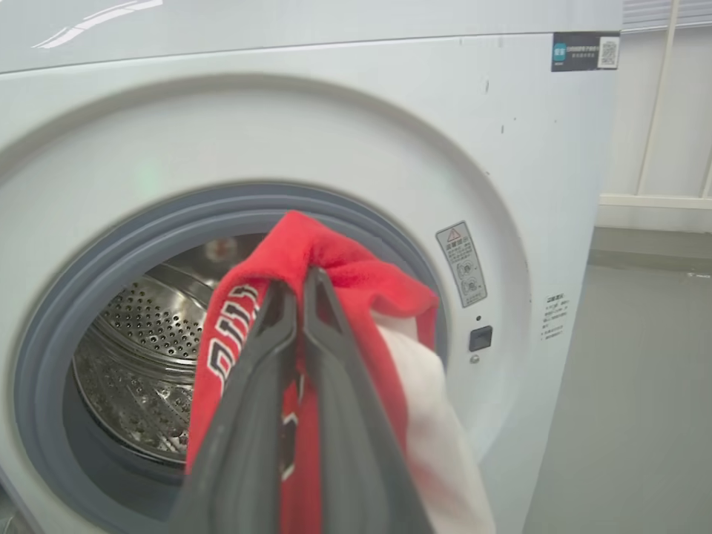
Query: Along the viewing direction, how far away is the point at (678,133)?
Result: 169.9 centimeters
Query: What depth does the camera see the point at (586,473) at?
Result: 74.7 centimeters
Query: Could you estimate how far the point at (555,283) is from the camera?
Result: 34.2 centimeters
